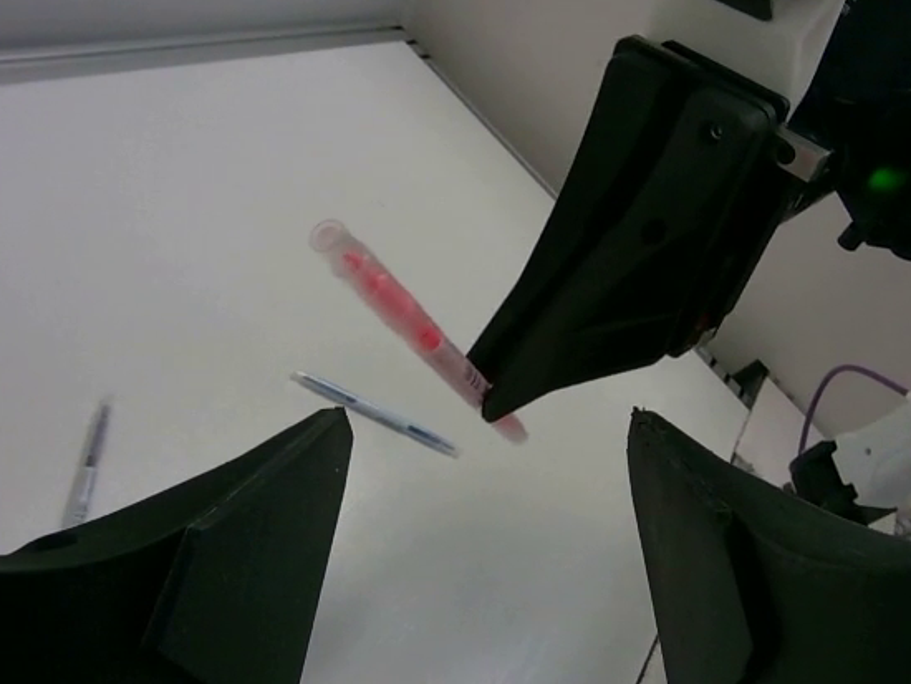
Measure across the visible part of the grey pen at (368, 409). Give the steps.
True size ≈ 15.1 cm
Edge pixels: (295, 373), (458, 454)
Size in the image = √((458 − 295)² + (454 − 373)²) = 182 px
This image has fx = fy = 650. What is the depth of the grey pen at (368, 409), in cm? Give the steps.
Depth = focal length × true size / size in the image = 650 × 15.1 / 182 = 53.9 cm
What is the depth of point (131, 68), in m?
0.591
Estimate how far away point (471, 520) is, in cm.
52.9
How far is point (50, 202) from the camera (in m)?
0.471
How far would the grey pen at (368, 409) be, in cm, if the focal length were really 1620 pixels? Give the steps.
Depth = focal length × true size / size in the image = 1620 × 15.1 / 182 = 134.4 cm
